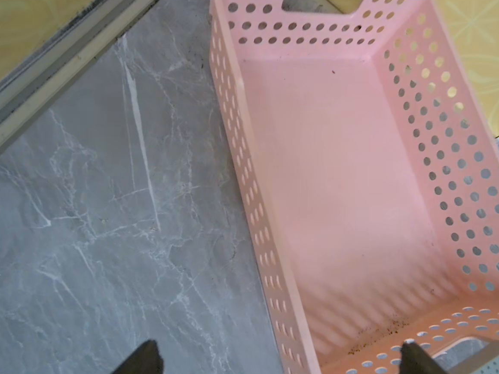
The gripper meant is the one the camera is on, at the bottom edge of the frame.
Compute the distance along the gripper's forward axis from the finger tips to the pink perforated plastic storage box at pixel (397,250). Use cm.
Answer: ~16.7 cm
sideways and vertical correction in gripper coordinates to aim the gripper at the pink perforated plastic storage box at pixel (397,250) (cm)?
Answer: 12.1 cm to the right, then 8.6 cm down
